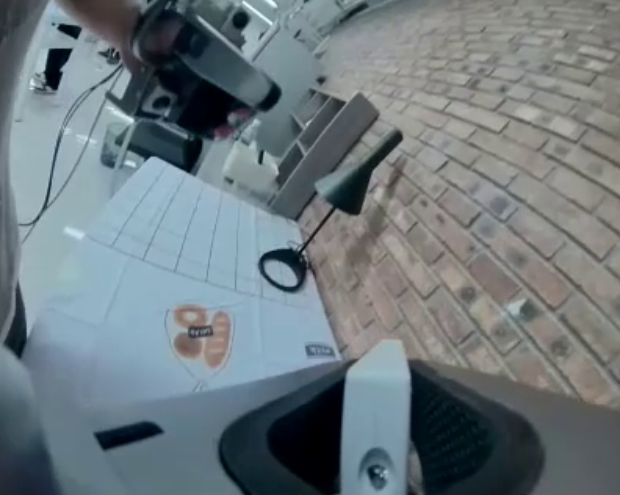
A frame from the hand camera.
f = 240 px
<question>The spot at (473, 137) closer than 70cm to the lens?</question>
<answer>yes</answer>
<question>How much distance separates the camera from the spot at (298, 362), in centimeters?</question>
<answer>55</answer>
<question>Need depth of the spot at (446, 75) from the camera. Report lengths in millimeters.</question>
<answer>638</answer>
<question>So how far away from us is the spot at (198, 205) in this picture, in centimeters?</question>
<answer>79</answer>
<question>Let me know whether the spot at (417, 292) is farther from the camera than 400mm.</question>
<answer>yes</answer>
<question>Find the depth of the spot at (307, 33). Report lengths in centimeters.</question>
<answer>245</answer>
